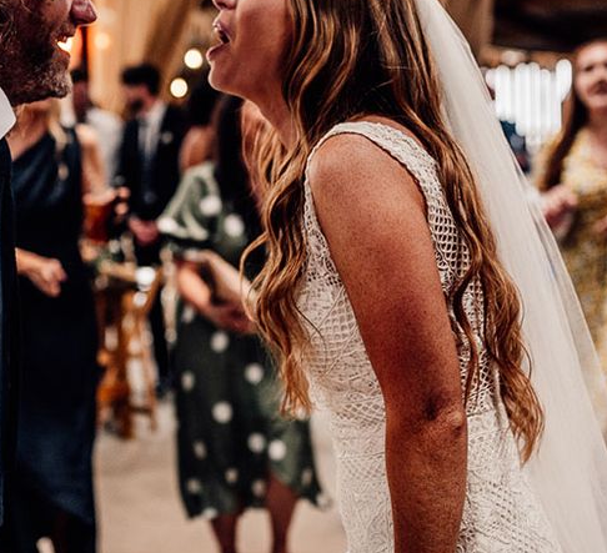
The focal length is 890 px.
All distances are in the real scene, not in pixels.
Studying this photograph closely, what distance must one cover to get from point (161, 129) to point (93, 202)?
2.06m

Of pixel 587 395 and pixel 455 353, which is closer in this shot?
pixel 455 353

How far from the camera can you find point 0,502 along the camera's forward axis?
113cm

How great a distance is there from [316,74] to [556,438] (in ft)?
2.14

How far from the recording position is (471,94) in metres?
1.29

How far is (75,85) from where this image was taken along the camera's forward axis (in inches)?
190

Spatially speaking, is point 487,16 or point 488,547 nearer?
point 488,547

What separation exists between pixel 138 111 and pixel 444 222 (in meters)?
4.35

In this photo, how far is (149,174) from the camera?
199 inches

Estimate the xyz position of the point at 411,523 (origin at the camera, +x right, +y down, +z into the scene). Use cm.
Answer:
(12, 27, 99)

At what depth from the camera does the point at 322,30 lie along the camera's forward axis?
1132 mm

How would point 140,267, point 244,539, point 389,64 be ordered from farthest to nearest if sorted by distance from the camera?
point 140,267 → point 244,539 → point 389,64

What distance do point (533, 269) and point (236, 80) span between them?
52 cm

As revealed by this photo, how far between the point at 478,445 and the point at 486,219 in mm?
297

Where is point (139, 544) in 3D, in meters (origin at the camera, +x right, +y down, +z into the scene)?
(-0.62, 1.01, 3.33)

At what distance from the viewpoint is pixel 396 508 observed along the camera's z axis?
999 millimetres

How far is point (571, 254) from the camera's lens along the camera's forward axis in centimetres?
325

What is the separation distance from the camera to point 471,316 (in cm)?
113

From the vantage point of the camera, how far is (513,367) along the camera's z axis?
46.5 inches

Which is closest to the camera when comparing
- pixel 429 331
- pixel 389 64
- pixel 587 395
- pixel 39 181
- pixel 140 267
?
pixel 429 331

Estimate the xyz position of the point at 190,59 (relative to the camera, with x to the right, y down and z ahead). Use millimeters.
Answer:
(-1054, -2026, 8260)

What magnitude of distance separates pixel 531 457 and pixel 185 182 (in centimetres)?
174

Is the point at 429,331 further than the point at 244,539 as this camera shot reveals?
No
